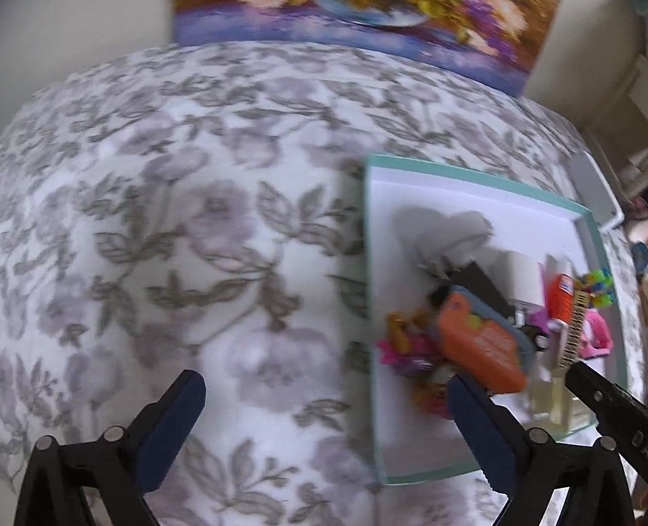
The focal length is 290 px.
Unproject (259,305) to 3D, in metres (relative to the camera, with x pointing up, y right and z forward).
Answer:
(-0.029, -0.044, 0.191)

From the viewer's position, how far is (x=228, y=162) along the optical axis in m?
0.239

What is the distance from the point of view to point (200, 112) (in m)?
0.264

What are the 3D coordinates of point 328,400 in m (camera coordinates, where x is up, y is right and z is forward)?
(-0.087, 0.003, 0.170)

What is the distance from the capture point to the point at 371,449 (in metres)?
0.158

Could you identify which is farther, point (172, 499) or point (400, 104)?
point (400, 104)

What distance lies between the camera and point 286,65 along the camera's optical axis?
0.314m

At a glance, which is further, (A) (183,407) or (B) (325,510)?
(B) (325,510)

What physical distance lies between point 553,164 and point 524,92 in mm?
211

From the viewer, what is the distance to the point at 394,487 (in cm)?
14.6

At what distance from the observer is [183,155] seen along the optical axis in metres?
0.241

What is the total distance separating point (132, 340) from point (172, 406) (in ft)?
0.421

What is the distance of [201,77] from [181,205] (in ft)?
0.717

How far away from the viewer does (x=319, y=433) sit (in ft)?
0.526

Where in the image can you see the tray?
(373, 257)

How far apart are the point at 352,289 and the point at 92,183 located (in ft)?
0.925

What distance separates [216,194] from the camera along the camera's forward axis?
8.84 inches

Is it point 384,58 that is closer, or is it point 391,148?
point 391,148
